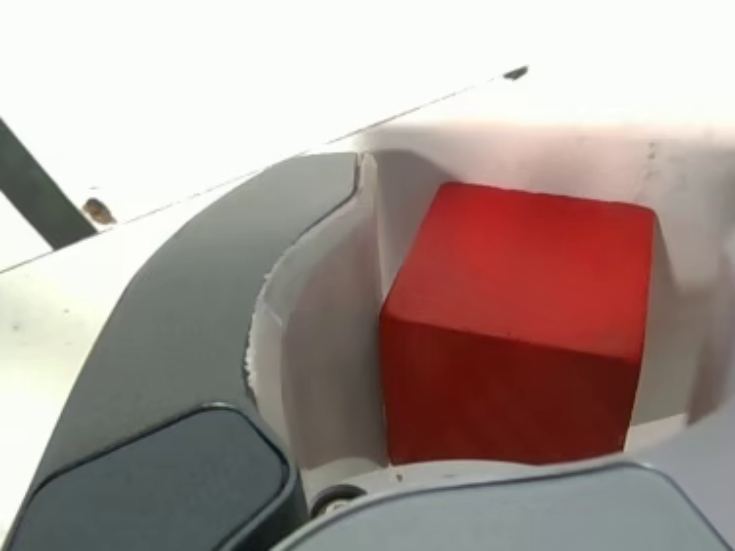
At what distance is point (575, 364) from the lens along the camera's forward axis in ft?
0.360

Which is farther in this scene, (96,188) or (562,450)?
(96,188)

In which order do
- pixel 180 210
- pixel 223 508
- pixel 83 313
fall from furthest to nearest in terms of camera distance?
pixel 83 313
pixel 180 210
pixel 223 508

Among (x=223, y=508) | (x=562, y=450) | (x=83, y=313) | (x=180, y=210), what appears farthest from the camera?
(x=83, y=313)

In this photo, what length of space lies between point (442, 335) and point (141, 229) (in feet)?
0.331

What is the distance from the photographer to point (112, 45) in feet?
0.507

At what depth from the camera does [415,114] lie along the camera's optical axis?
14.1cm

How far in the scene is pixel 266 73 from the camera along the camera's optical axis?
14.6 cm

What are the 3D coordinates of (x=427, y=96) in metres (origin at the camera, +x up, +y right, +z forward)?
(0.033, 0.011, 0.138)

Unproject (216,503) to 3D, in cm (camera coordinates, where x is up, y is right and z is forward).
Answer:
(-2.0, -1.3, 6.7)

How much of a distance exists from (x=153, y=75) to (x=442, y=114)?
62mm

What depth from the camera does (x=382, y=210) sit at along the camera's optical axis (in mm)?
158

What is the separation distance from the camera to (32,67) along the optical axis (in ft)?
0.543

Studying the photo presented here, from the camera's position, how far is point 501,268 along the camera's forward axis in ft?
0.407

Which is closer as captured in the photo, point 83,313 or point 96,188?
point 96,188

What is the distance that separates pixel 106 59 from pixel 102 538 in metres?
0.118

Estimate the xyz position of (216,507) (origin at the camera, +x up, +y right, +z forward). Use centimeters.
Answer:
(-2.0, -1.3, 6.7)

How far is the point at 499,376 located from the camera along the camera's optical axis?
0.115 m

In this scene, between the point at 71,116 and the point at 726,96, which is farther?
the point at 71,116

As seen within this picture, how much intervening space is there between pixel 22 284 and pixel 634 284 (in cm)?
17.3

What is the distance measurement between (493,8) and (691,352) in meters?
0.081

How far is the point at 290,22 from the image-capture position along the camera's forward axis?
0.451ft
